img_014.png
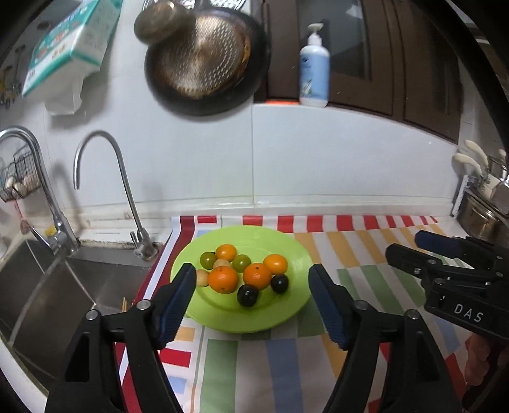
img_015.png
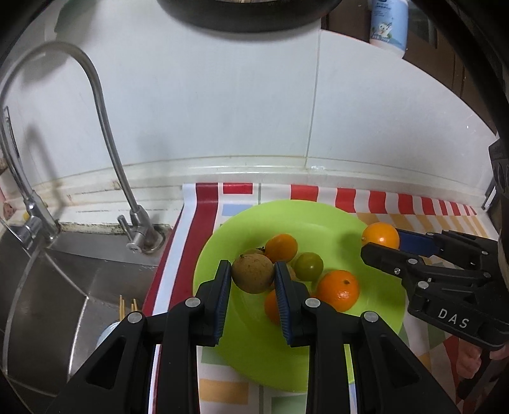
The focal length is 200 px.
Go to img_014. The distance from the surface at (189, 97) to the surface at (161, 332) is 32.0 centimetres.
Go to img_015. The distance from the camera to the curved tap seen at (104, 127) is 12.7 centimetres.
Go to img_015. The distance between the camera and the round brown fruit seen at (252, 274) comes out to 11.4 centimetres.
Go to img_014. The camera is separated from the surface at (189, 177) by 37.4 centimetres.
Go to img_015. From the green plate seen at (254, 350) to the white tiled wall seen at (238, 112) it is 25.1 centimetres.
